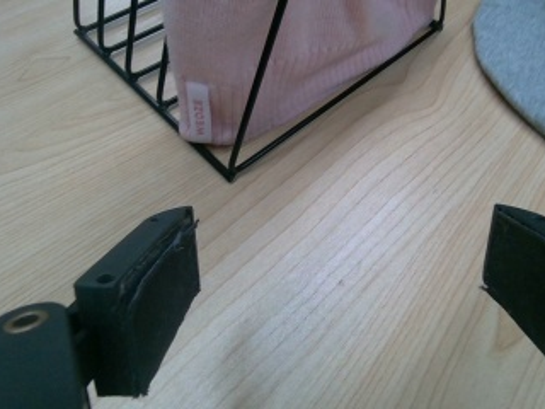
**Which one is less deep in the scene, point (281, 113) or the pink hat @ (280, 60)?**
Closer: the pink hat @ (280, 60)

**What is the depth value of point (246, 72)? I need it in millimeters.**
Maybe 158 mm.

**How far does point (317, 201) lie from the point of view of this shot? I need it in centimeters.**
18.0 cm, roughly.

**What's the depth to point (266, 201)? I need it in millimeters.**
That's 181 mm.

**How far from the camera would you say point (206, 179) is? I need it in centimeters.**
About 18.8 cm from the camera.

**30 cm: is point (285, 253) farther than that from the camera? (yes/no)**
No.

